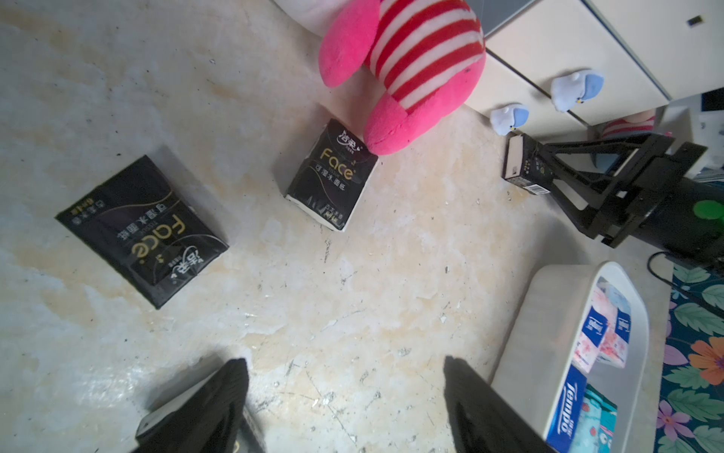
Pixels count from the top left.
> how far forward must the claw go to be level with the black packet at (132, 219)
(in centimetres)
5.6 centimetres
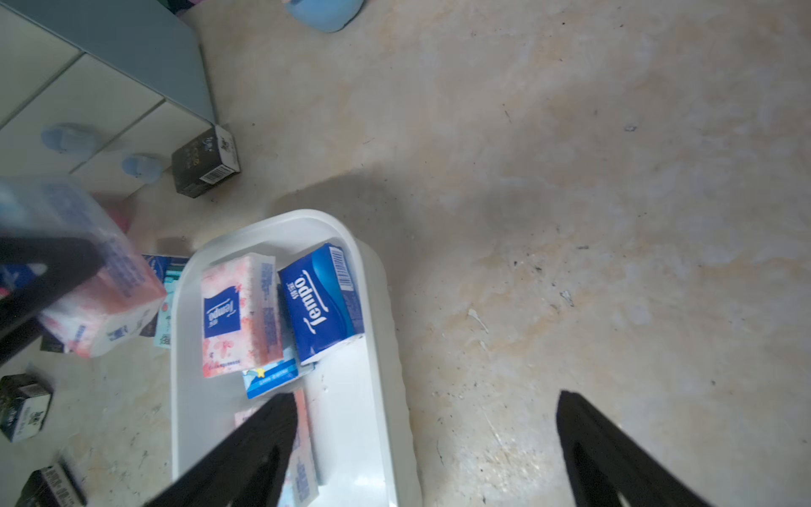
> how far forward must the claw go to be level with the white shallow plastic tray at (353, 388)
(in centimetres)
9.8 centimetres
